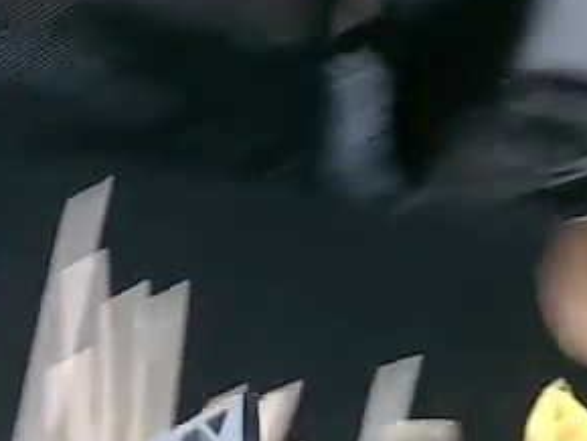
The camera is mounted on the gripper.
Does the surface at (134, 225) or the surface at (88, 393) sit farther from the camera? The surface at (134, 225)
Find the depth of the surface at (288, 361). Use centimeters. 40.6 cm
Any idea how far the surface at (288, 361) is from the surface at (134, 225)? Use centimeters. 10.5 cm
